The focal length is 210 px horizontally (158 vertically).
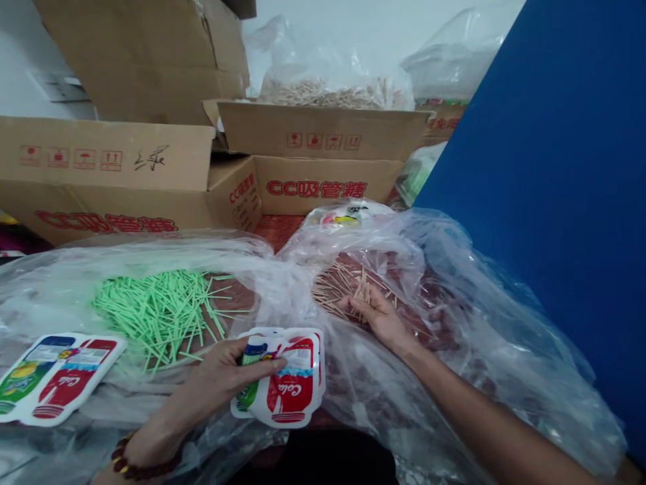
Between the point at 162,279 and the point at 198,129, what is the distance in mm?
394

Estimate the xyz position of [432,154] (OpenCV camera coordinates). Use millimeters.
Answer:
(294, -319, 610)

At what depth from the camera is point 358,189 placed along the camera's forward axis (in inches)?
26.41

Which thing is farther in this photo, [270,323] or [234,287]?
[234,287]

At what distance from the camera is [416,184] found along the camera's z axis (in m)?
0.649

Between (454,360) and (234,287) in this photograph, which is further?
(234,287)

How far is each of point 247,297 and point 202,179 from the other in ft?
1.072

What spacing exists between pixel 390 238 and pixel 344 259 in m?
0.163

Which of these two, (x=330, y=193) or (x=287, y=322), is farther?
(x=330, y=193)

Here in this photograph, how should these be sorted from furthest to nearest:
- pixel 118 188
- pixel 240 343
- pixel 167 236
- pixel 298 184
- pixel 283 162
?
pixel 298 184, pixel 283 162, pixel 167 236, pixel 118 188, pixel 240 343

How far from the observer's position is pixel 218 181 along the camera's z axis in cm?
37.6

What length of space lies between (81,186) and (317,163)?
1.645 ft

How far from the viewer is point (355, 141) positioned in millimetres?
533

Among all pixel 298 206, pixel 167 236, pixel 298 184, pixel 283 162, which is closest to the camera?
pixel 167 236

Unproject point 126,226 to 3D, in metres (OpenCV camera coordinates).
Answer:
(-0.411, -0.044, 0.402)

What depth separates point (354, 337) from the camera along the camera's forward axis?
0.353 metres

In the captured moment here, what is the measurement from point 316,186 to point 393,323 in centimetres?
50.8

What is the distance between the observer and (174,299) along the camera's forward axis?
1.314 ft

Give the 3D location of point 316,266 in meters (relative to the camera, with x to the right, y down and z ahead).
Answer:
(-0.016, 0.067, 0.441)

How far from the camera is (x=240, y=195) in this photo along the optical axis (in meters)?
0.469

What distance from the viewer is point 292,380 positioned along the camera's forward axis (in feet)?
0.779

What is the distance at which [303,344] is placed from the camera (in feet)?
0.838

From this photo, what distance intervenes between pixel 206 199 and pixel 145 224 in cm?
17.0
